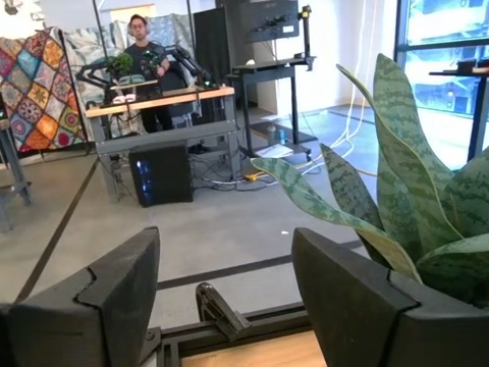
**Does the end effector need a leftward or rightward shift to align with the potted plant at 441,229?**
Right, judging by the image.

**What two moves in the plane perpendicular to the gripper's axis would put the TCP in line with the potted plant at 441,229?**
Go 11.5 cm to the right and 2.3 cm down.

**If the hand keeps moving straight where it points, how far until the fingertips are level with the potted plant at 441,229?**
5.4 cm ahead.

